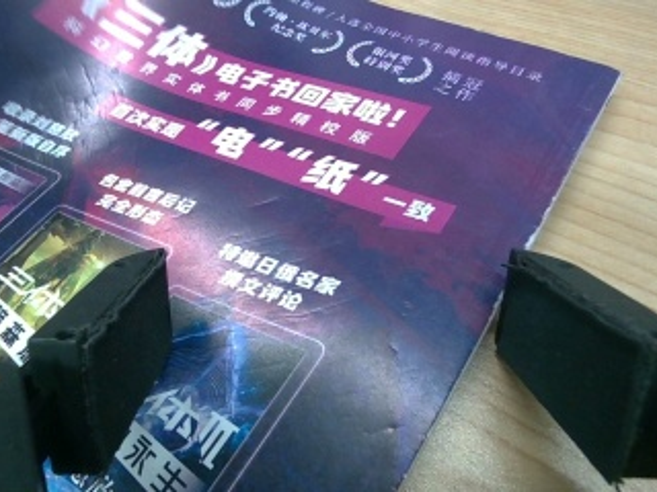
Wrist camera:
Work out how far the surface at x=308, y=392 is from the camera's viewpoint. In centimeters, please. The estimated depth of the surface at x=308, y=392 from the camera is 9.4 cm.
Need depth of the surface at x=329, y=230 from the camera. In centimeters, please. Looking through the camera, the surface at x=329, y=230 is about 11.4 cm away.
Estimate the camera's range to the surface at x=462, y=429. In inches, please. In camera coordinates, the surface at x=462, y=429 has a depth of 3.8 in.
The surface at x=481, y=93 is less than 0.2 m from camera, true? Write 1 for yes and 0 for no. 1
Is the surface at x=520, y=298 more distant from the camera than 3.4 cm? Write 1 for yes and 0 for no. 1
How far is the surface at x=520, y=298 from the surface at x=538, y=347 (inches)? A string stretched from the surface at x=520, y=298 to the surface at x=538, y=347 would measure 0.4 in.
